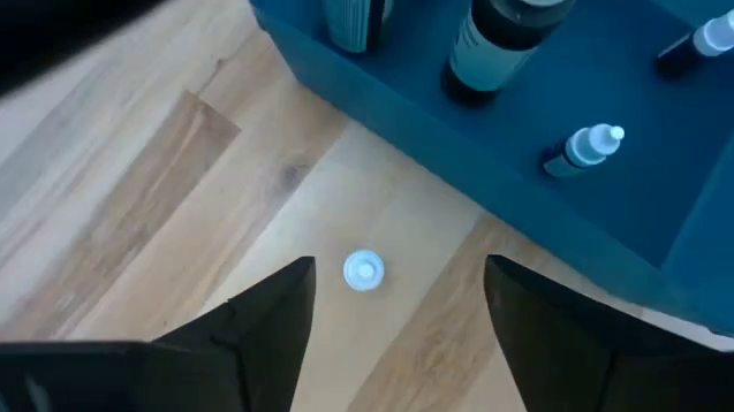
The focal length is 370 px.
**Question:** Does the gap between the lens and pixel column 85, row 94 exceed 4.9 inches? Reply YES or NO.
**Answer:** YES.

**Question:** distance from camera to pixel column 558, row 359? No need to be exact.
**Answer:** 3 inches.

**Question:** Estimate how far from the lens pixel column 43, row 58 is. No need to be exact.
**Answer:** 8 inches.

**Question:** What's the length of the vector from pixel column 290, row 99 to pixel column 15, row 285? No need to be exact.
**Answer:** 7 inches.

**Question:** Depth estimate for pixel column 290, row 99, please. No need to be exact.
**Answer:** 8 inches.

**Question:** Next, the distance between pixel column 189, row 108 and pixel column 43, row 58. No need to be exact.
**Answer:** 3 inches.

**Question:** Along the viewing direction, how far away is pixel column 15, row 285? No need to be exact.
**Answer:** 7 inches.

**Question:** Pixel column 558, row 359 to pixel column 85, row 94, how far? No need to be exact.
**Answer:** 10 inches.

